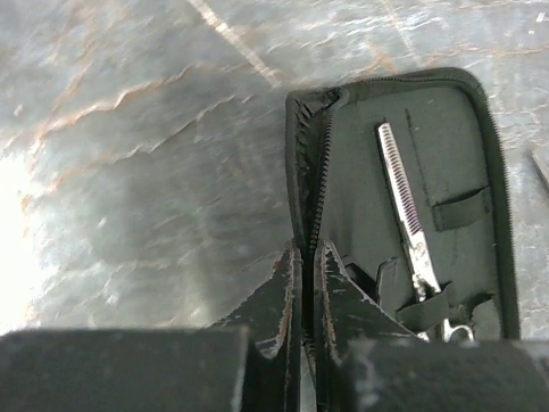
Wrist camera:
**Question:** In this picture, how far from the camera is the surface at (522, 149)?
A: 27.1 cm
B: 6.5 cm
C: 13.3 cm
**Answer:** A

**Question:** Using depth, how far is the surface at (193, 181) from the surface at (372, 76)?
A: 6.2 cm
B: 10.6 cm
C: 18.0 cm
D: 3.7 cm
**Answer:** B

**Question:** Which is at a greater distance from the camera, the surface at (113, 99) or the surface at (372, 76)?
A: the surface at (372, 76)
B: the surface at (113, 99)
**Answer:** A

**Question:** depth of the surface at (193, 181)
A: 42.9 cm
B: 9.2 cm
C: 19.9 cm
**Answer:** C

**Question:** Say how far the surface at (367, 67) is from the surface at (146, 255).
A: 14.0 cm
B: 26.0 cm
C: 48.2 cm
**Answer:** A

